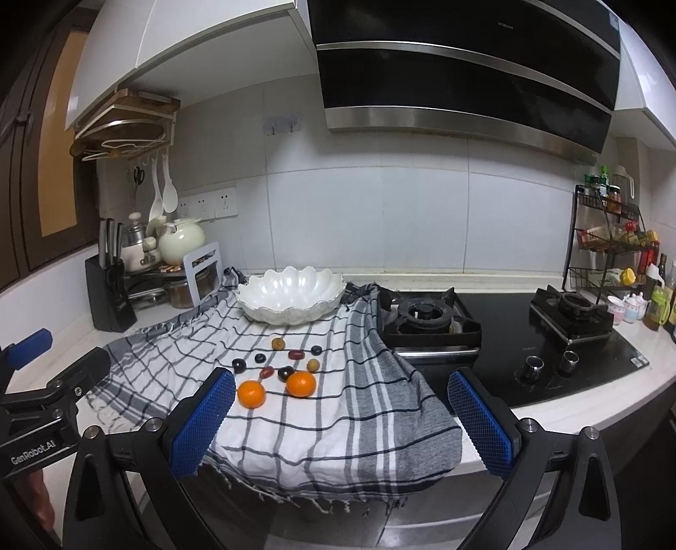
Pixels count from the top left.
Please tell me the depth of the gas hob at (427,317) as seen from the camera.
Roughly 20.6 inches from the viewpoint.
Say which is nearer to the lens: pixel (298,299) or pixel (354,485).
Pixel (354,485) is nearer the lens.
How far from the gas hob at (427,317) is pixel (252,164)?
Roughly 25.3 inches in a straight line.
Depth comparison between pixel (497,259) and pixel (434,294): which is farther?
The more distant is pixel (497,259).
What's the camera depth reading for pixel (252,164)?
Pixel (252,164) sits about 26.9 inches away.
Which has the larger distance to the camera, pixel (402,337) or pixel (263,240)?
Pixel (263,240) is deeper.
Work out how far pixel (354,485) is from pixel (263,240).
Approximately 27.7 inches.
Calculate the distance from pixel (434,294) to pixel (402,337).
Roughly 8.2 inches.
